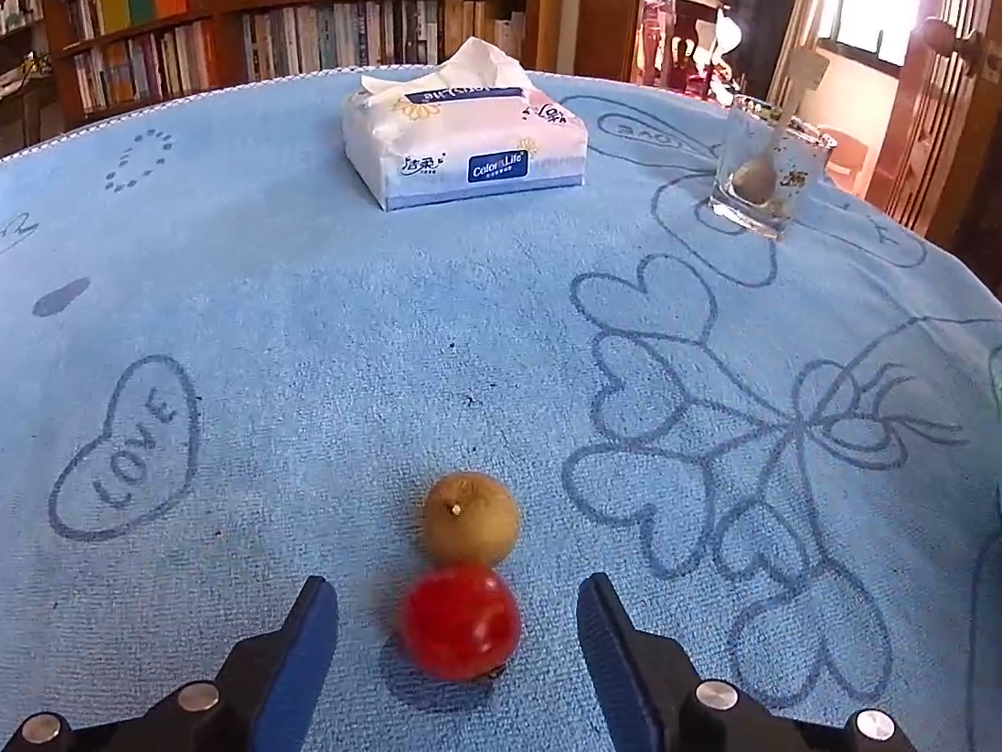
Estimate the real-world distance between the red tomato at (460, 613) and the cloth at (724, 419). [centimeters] 12.6
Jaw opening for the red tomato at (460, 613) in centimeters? 2.7
